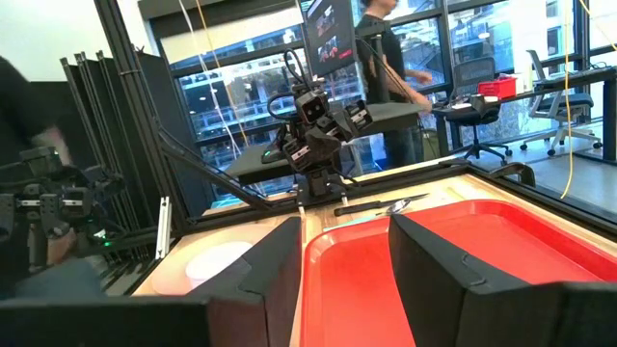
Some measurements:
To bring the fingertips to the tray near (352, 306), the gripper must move 3.6 centimeters to the right, 23.8 centimeters down and 21.4 centimeters forward.
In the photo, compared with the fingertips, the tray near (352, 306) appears lower.
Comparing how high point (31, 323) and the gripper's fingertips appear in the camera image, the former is lower.
